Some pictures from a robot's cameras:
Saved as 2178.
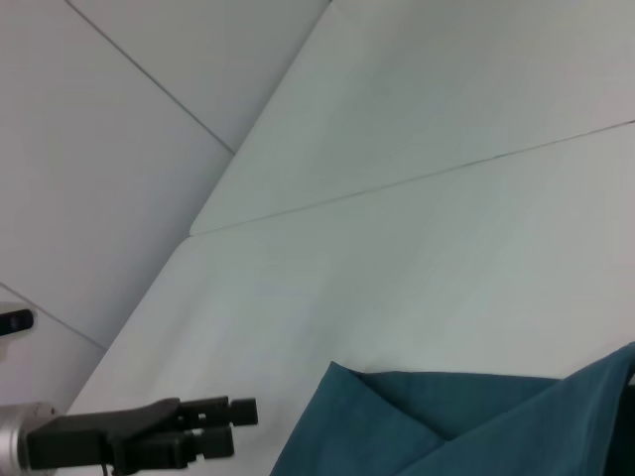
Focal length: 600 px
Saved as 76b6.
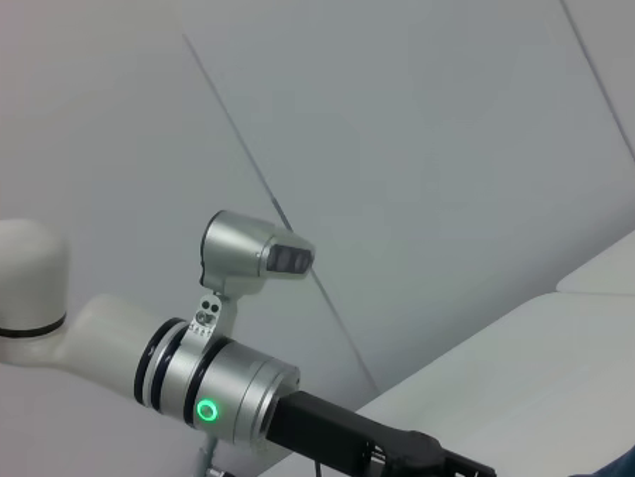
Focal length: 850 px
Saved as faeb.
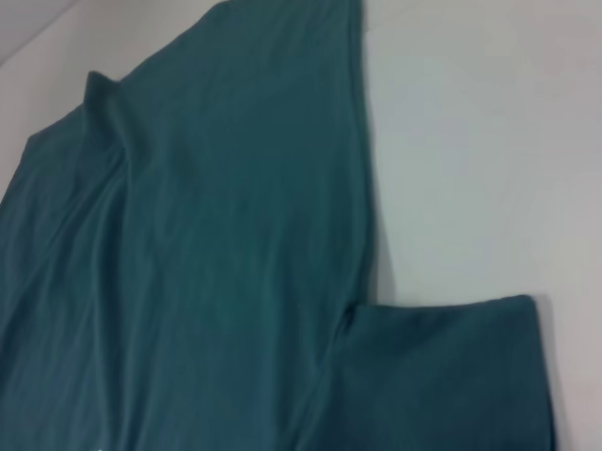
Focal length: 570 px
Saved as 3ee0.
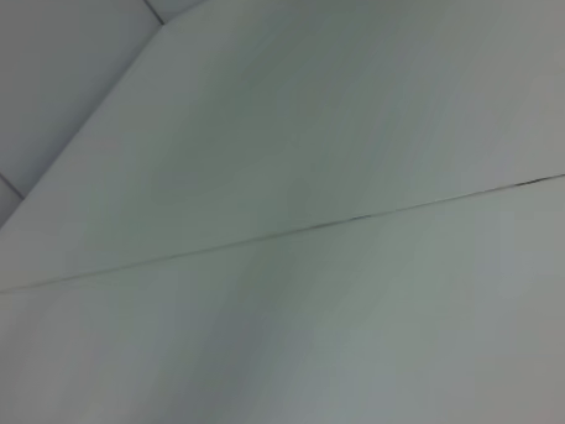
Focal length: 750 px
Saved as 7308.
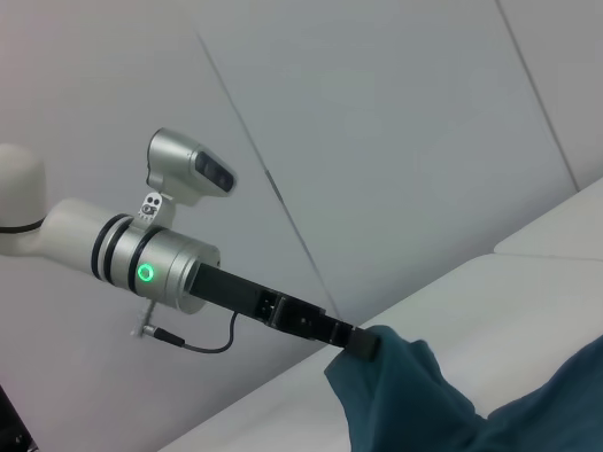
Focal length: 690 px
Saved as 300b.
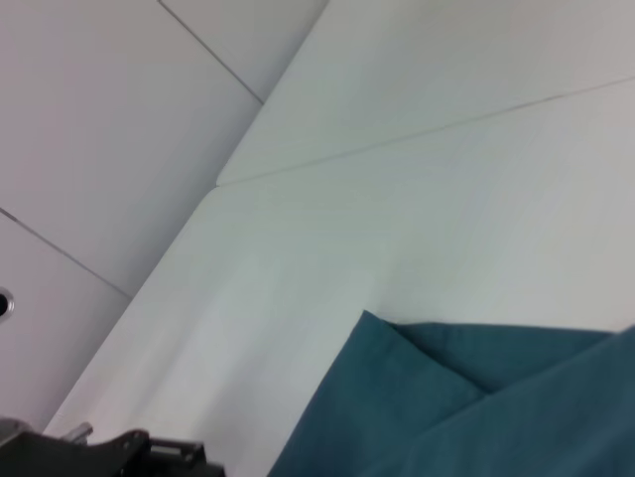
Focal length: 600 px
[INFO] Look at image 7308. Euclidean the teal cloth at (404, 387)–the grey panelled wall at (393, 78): 0.542 metres.
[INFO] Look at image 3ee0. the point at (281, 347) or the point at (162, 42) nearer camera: The point at (281, 347).
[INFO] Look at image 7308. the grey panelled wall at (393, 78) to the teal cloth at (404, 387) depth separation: 0.438 metres.
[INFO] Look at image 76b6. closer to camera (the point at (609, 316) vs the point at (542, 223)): The point at (609, 316).
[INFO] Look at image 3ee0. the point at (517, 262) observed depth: 0.382 metres.
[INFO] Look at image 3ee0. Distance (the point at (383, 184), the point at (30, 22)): 0.715 metres.
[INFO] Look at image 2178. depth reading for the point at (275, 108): 1.049 metres.
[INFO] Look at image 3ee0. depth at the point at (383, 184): 0.507 metres.
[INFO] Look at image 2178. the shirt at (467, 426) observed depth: 0.350 metres.
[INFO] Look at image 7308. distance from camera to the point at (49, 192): 0.844 metres.
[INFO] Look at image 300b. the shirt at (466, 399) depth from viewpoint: 0.341 metres.
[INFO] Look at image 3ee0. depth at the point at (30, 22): 1.035 metres.
